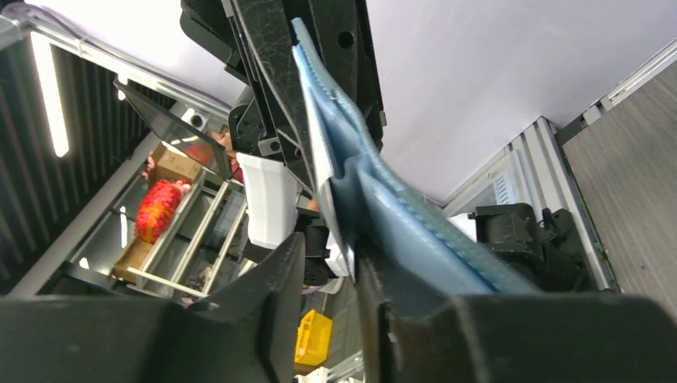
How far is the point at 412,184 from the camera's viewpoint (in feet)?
2.664

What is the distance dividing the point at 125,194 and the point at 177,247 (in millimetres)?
903

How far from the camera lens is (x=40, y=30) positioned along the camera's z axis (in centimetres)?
63.7

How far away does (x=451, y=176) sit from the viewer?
776 mm

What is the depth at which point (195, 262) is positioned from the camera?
12.287ft

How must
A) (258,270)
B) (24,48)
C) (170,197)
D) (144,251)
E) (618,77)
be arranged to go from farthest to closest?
1. (170,197)
2. (144,251)
3. (24,48)
4. (618,77)
5. (258,270)

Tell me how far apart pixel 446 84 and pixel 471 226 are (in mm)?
309

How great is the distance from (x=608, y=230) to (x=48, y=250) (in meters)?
4.208

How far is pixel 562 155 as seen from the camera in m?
0.573

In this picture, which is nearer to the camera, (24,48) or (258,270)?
(258,270)

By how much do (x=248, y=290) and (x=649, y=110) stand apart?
1.870 ft

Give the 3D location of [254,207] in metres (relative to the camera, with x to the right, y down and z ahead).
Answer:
(-0.099, 0.019, 0.416)

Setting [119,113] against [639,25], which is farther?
[119,113]

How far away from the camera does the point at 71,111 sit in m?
2.817

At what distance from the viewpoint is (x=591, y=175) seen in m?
0.489

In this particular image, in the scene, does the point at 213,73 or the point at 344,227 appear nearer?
the point at 344,227

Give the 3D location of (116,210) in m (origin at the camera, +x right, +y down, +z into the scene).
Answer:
(-2.456, 0.209, 3.851)

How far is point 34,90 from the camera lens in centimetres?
235.0

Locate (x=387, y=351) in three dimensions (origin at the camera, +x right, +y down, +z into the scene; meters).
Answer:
(0.009, 0.029, 0.063)

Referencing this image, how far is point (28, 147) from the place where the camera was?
250.7 cm

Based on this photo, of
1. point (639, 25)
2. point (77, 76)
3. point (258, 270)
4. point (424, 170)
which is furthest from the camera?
point (77, 76)

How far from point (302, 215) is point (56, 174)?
341.8cm

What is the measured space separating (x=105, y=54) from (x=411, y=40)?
0.563 meters
